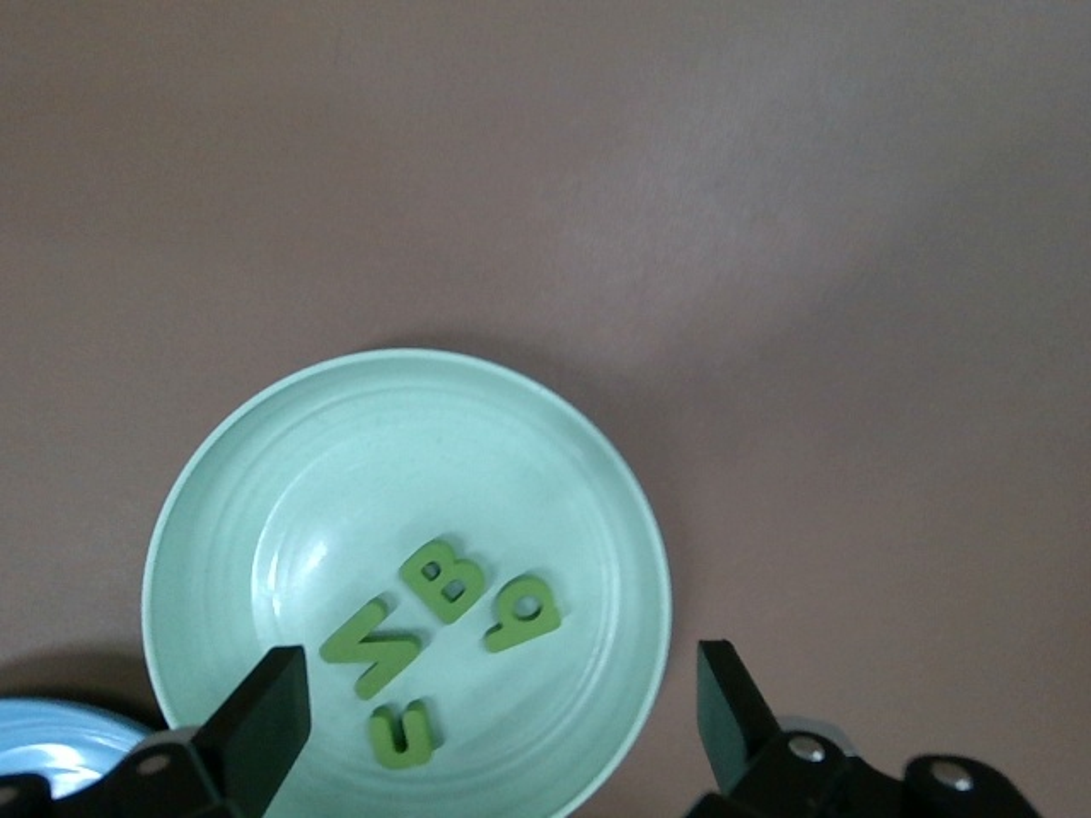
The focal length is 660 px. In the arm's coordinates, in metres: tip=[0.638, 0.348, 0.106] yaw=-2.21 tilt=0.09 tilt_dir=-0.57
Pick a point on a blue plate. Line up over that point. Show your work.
Blue plate: pixel (65, 742)
Where the gripper would land: (522, 551)
Gap right in the picture ≈ -0.183 m
Gap up in the picture ≈ -0.071 m
Picture right, in the arm's axes = (cos(yaw), sin(yaw)) = (cos(-2.21), sin(-2.21)) = (-0.597, -0.803)
Picture up, in the arm's axes = (-sin(yaw), cos(yaw)) = (0.803, -0.597)
Move = gap right · picture right + gap up · picture up = -0.183 · (-0.597, -0.803) + (-0.071) · (0.803, -0.597) = (0.052, 0.189) m
New position = tip + move = (0.638, 0.348) + (0.052, 0.189) = (0.690, 0.537) m
Distance to move = √(0.052² + 0.189²) = 0.196 m
Lined up already (within 0.02 m)? 0.196 ≥ 0.02, so no
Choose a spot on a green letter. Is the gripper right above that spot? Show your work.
Green letter: pixel (350, 646)
Where the gripper would land: (522, 551)
Gap right in the picture ≈ -0.070 m
Gap up in the picture ≈ -0.036 m
Picture right, in the arm's axes = (cos(yaw), sin(yaw)) = (cos(-2.21), sin(-2.21)) = (-0.597, -0.803)
Picture up, in the arm's axes = (-sin(yaw), cos(yaw)) = (0.803, -0.597)
Move = gap right · picture right + gap up · picture up = -0.070 · (-0.597, -0.803) + (-0.036) · (0.803, -0.597) = (0.013, 0.078) m
New position = tip + move = (0.638, 0.348) + (0.013, 0.078) = (0.651, 0.426) m
Distance to move = √(0.013² + 0.078²) = 0.079 m
Lined up (within 0.02 m)? 0.079 ≥ 0.02, so no
